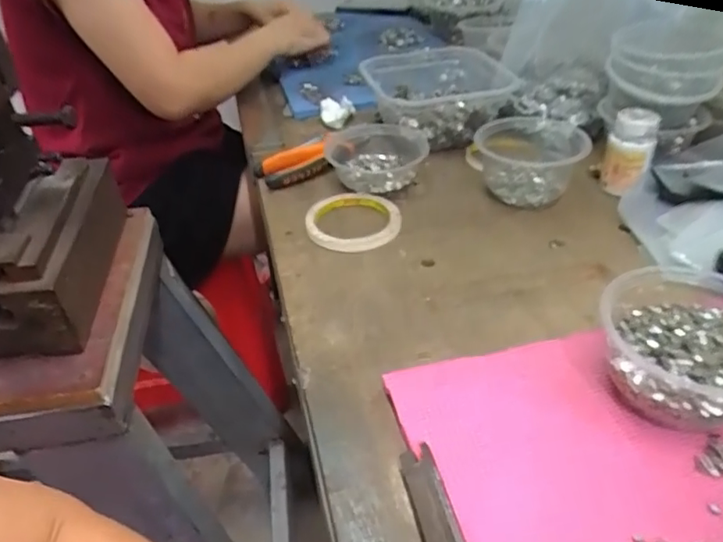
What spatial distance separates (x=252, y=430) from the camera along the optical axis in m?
1.000

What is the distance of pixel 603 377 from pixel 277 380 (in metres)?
0.926

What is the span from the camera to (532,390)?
1.287ft

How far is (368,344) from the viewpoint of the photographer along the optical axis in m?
0.458

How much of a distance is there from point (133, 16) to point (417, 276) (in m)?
0.583

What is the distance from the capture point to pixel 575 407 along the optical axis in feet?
1.258

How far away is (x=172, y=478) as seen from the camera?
576mm

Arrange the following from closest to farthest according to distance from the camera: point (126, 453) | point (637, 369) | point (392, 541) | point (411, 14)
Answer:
point (392, 541), point (637, 369), point (126, 453), point (411, 14)

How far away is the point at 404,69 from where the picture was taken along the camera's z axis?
784 mm

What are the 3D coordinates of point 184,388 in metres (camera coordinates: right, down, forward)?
(-0.287, 0.191, 0.931)

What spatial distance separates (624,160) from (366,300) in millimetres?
316

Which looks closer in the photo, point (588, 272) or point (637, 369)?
point (637, 369)

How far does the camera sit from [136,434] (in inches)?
21.78

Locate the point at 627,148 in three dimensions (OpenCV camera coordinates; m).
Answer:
(0.270, -0.124, 0.584)

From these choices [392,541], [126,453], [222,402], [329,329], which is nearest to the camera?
[392,541]

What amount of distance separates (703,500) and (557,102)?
1.674 ft

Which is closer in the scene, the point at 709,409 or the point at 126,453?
the point at 709,409

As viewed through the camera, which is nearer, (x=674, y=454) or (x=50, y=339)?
(x=674, y=454)

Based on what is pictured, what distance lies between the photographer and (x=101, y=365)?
0.512 meters

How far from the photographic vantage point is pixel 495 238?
0.556 metres

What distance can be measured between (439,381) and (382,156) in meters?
0.341

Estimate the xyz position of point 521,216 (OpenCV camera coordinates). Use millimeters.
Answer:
(167, -56, 597)

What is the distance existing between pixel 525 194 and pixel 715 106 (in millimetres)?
239
